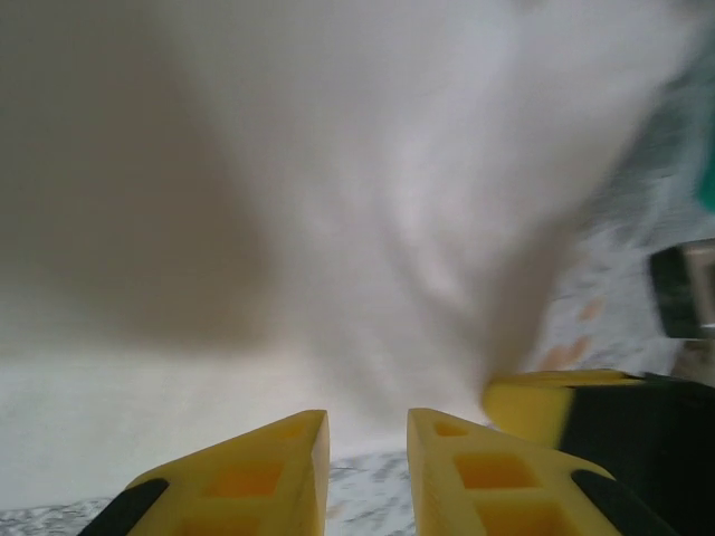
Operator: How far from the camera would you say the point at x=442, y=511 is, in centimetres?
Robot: Approx. 6.2 cm.
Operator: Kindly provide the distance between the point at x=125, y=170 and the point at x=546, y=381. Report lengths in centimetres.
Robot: Approx. 18.1 cm.
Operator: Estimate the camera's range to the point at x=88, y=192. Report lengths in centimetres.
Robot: Approx. 11.2 cm.
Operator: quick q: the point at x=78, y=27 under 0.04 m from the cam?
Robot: No.
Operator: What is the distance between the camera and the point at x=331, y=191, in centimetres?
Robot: Approx. 15.5 cm.
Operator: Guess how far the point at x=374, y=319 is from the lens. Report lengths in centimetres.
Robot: Approx. 19.5 cm.
